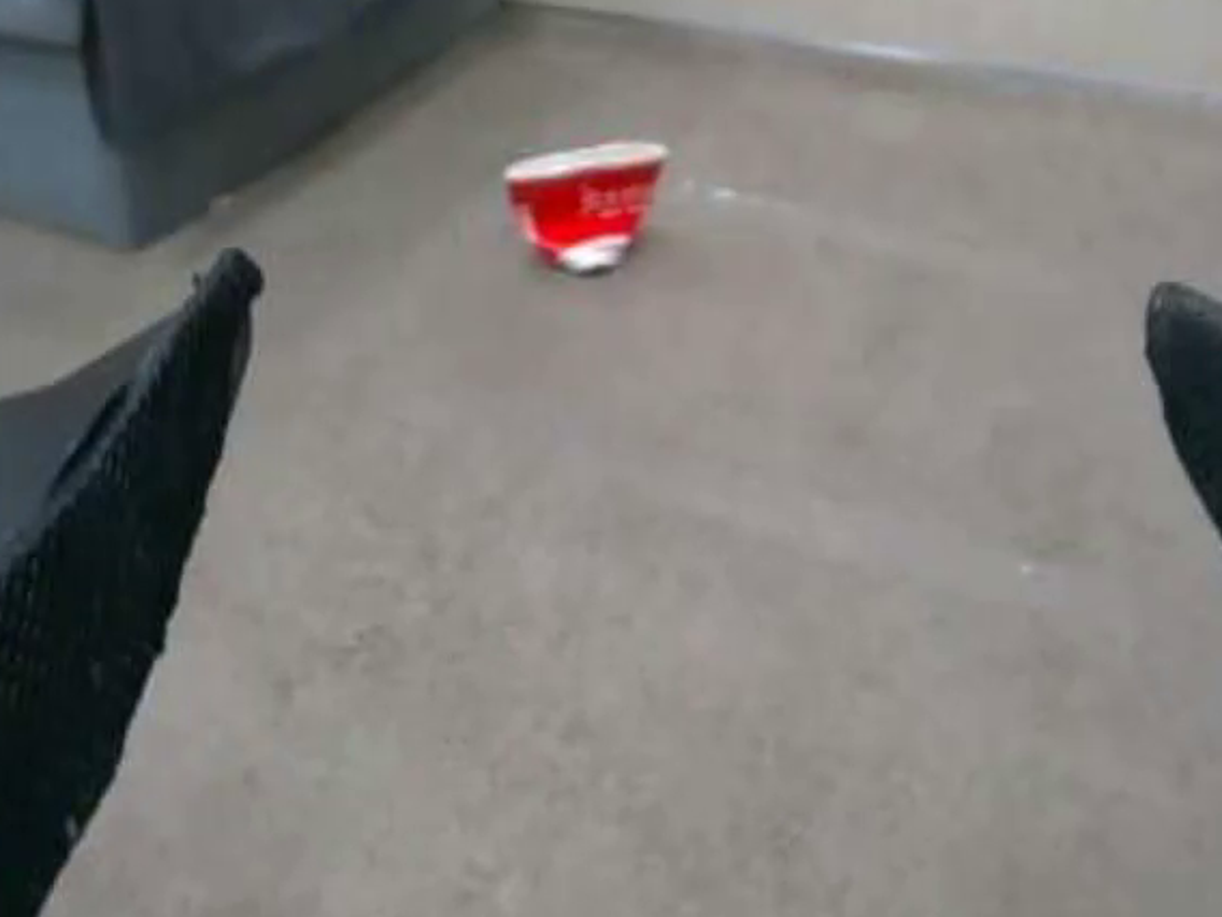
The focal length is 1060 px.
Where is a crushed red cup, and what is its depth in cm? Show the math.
Pixel: (581, 201)
Endpoints: (513, 207), (648, 207)
Span in the image = 648 - 513 = 135 px
True span ~ 13.3 cm
Distance from the camera = focal length * true span / span in the image = 1060 * 13.3 / 135 = 104.4 cm
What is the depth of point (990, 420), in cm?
82.5
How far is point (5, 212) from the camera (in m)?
1.154
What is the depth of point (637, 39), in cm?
151.7
